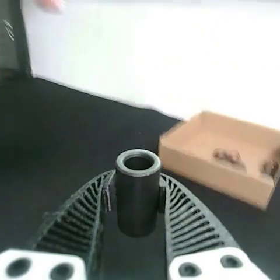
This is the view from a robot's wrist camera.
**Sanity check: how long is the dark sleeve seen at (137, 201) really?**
approx. 0.04 m

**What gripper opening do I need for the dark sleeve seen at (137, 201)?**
approx. 0.02 m

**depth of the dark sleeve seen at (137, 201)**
approx. 0.11 m

